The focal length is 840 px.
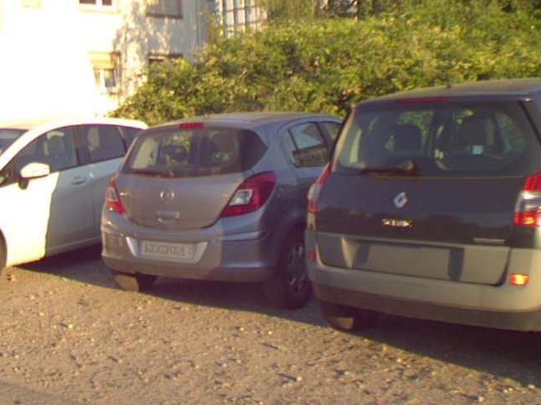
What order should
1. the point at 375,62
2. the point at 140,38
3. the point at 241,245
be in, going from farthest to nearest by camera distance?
the point at 140,38, the point at 375,62, the point at 241,245

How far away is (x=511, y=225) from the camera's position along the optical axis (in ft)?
15.5

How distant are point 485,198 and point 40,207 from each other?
430 cm

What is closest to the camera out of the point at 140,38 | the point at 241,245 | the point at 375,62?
the point at 241,245

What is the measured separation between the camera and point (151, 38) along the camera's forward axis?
1166 inches

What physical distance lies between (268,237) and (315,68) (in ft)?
22.2

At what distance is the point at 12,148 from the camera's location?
7.51 meters

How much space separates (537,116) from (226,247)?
2.32m

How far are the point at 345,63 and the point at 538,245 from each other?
23.0 ft

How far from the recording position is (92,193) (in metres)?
6.74

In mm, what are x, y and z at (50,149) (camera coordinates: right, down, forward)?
(-2268, -520, 8441)

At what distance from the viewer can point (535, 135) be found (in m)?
4.95

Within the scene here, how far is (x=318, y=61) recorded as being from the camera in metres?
12.0

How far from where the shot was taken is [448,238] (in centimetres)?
486

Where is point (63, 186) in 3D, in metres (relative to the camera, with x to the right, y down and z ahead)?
(-1.97, -0.13, 7.85)

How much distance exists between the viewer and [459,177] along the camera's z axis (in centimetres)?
489

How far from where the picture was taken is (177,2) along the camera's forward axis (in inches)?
1205

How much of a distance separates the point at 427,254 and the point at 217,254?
5.71 feet

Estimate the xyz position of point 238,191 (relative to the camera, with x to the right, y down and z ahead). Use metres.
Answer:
(-0.24, -0.08, 6.27)

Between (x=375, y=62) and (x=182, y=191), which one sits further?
(x=375, y=62)

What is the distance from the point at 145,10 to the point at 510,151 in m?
25.9

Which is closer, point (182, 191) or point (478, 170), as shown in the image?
point (478, 170)
